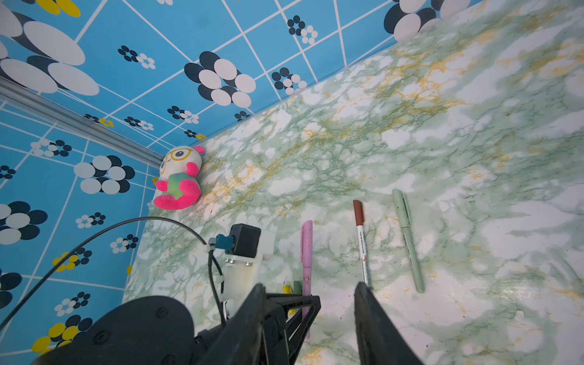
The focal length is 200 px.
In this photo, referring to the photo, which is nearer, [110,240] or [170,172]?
[170,172]

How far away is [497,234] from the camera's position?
0.25m

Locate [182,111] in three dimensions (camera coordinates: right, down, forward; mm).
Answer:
(-392, -192, 631)

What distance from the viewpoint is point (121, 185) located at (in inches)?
27.58

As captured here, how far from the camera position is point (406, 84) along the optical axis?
39.6cm

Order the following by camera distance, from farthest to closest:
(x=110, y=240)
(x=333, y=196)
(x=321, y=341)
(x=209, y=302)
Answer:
(x=110, y=240) > (x=209, y=302) > (x=333, y=196) > (x=321, y=341)

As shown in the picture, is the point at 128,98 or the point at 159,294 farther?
the point at 128,98

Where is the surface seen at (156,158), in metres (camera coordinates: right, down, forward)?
(-0.607, -0.073, 0.806)

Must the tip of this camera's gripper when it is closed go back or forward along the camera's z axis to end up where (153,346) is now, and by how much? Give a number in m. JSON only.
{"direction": "forward", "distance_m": 0.021}

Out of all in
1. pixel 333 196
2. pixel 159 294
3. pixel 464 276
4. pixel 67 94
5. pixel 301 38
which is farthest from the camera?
pixel 67 94

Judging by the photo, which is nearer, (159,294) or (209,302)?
(209,302)

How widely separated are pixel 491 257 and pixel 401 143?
193 mm

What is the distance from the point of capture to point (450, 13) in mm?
424

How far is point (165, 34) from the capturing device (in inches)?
17.58

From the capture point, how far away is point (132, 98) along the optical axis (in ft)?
1.91

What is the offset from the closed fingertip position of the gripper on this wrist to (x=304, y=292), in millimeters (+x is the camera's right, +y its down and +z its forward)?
(-5, 93, 175)

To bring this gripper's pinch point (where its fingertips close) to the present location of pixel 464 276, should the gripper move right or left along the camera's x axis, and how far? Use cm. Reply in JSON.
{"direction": "right", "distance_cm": 19.4}

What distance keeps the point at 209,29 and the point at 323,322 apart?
579mm

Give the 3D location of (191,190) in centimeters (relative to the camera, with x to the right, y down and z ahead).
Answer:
(-31.0, 3.3, 53.6)

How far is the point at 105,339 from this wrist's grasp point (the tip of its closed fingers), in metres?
0.12

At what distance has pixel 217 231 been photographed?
0.49 metres

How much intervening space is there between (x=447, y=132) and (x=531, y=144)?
9.7 cm

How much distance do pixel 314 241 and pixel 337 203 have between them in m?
0.08

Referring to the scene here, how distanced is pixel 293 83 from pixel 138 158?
2.161 feet

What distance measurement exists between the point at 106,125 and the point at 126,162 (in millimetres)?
127

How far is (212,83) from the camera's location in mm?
553

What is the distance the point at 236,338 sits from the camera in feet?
0.21
